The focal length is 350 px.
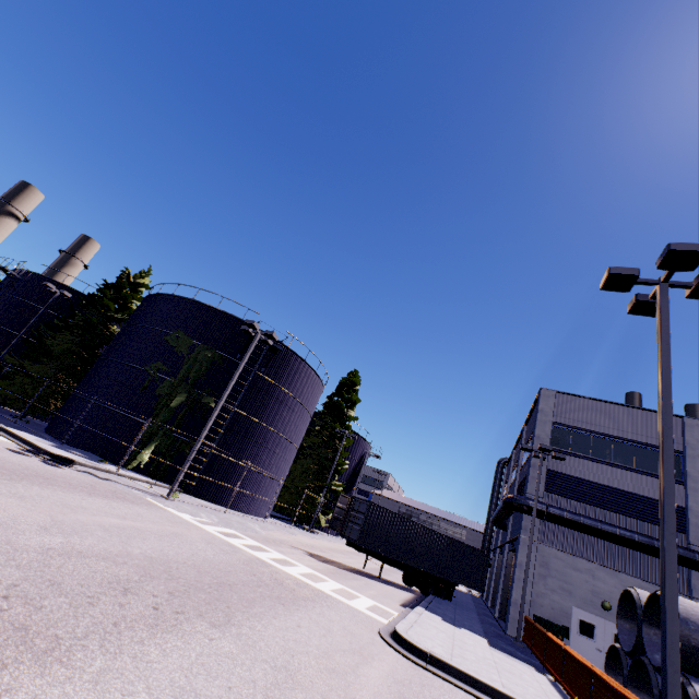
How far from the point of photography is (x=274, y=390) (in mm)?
27016

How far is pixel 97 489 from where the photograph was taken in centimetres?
1324

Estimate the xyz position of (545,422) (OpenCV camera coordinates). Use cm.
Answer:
(1340, 496, 2389)

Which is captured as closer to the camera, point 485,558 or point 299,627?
point 299,627

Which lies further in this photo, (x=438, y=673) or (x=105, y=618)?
(x=438, y=673)

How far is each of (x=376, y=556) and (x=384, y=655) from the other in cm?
1363

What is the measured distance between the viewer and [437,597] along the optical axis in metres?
21.4

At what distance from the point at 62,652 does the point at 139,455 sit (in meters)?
19.1

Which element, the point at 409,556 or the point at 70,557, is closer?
the point at 70,557

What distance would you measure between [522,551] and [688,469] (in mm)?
10872

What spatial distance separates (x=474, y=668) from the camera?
29.7ft

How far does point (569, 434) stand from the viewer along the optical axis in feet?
76.9

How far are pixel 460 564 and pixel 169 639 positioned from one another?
2326 cm

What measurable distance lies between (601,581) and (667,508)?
18040mm

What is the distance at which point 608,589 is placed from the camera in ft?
62.2

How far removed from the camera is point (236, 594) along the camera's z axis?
8.10 meters

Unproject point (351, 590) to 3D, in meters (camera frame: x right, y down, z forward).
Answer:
(0.07, 9.79, 14.21)

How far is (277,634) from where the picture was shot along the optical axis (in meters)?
6.86

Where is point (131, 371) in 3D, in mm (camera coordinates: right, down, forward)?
(-15060, 1548, 24156)

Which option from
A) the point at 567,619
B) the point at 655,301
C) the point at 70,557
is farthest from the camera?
the point at 567,619

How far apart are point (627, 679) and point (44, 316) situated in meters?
46.6

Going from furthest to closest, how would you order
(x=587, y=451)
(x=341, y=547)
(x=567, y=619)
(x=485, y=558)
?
(x=341, y=547) > (x=485, y=558) > (x=587, y=451) > (x=567, y=619)

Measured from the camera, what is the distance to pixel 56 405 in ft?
97.8
